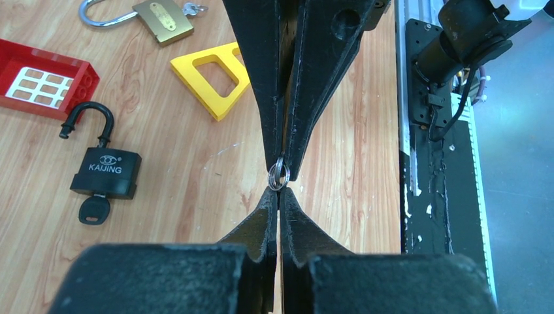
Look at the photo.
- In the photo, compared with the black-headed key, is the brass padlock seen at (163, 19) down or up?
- Up
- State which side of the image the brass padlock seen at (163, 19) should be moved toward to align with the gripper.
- Right
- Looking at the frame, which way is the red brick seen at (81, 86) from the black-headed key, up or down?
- Up
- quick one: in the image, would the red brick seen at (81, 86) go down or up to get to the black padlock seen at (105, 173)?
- Down
